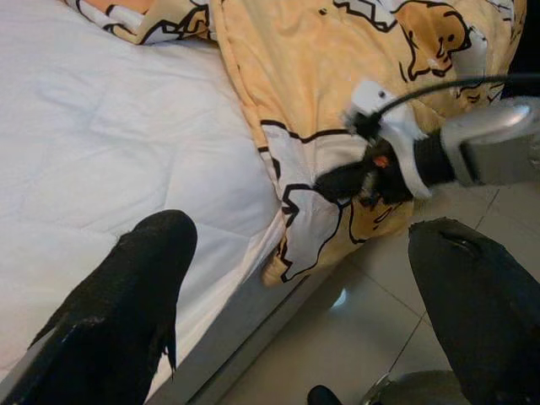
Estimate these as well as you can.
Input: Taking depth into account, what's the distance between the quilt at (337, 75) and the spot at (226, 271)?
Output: About 0.266 m.
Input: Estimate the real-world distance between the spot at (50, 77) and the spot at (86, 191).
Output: About 0.170 m.
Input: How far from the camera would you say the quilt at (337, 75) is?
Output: About 0.410 m.
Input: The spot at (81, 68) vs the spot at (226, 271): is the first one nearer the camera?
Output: No.
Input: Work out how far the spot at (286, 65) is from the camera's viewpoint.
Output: About 0.402 m.
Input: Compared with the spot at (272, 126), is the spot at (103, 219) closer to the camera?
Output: Yes.
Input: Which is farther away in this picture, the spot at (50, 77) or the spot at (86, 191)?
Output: The spot at (50, 77).
